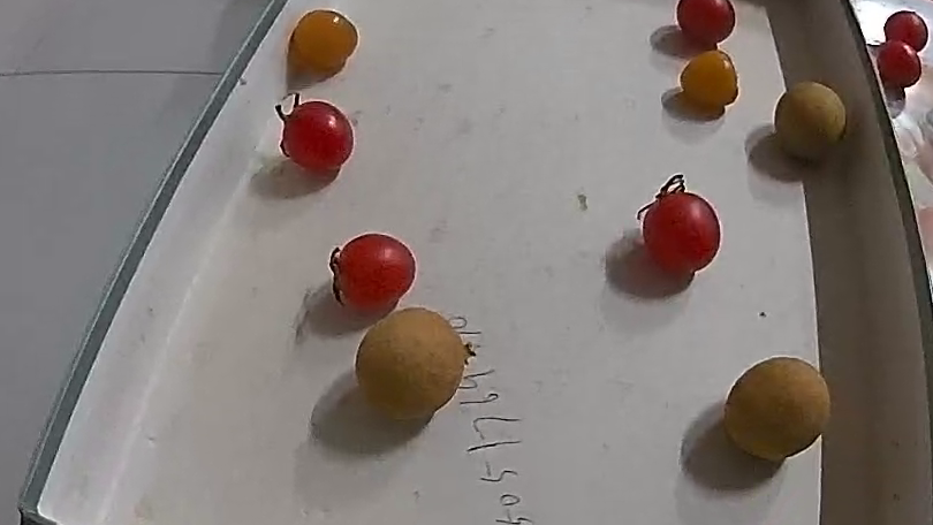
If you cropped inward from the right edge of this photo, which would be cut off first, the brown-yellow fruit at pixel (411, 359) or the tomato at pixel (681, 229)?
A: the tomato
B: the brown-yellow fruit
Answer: A
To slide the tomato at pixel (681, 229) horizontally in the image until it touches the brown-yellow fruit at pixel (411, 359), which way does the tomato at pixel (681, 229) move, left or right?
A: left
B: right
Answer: A
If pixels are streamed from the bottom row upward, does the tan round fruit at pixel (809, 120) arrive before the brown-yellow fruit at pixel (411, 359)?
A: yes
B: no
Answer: B
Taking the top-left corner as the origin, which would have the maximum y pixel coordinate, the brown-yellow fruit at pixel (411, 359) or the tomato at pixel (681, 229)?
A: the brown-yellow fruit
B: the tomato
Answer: A
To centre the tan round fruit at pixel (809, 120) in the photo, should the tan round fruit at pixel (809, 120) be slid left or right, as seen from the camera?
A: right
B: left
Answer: B
